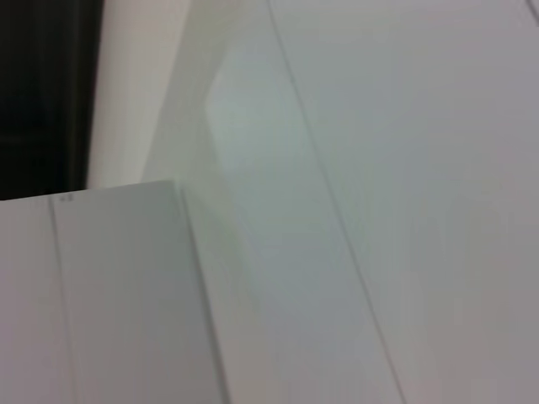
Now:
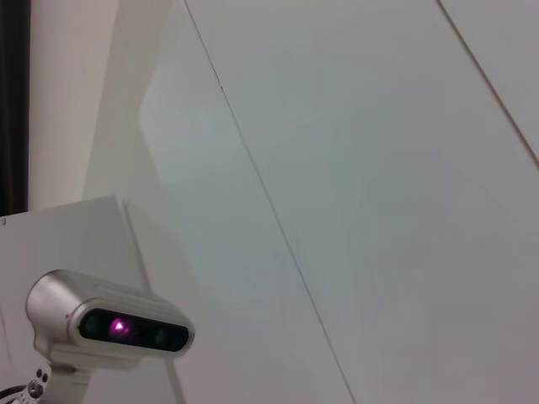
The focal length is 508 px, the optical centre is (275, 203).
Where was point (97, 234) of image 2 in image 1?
[154, 215]
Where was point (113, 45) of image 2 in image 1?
[183, 34]
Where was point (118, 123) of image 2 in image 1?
[182, 110]
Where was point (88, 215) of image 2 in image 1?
[147, 196]
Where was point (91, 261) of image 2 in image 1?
[147, 240]
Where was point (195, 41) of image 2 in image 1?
[267, 33]
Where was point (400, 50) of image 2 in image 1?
[478, 49]
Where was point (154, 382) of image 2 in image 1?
[199, 361]
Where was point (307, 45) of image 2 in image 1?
[382, 40]
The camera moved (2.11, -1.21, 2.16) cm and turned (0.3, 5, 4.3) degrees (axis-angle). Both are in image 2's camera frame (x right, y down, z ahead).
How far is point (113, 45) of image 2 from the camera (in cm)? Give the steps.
Match in image 1: (183, 34)
Lens distortion: small
With the camera's turn undone = (183, 34) rotated by (-0.3, -5, -4.3) degrees = (124, 43)
Disparity in x = 124 − 113 = 11 px
Pixels from centre = 124 − 275 = -151 px
Depth = (focal length × move right − pixels from centre × move ahead) / disparity = (508 × 2.11 − (-151) × 2.16) / 11 = (1071.88 − (-326.16)) / 11 = 1398.04 / 11 = 127.1 cm
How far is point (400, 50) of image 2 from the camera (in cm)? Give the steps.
Match in image 1: (478, 49)
Lens distortion: small
With the camera's turn undone = (478, 49) rotated by (-0.3, -5, -4.3) degrees = (416, 44)
Disparity in x = 416 − 400 = 16 px
Pixels from centre = 416 − 275 = 141 px
Depth = (focal length × move right − pixels from centre × move ahead) / disparity = (508 × 2.11 − 141 × 2.16) / 16 = (1071.88 − 304.56) / 16 = 767.32 / 16 = 48.0 cm
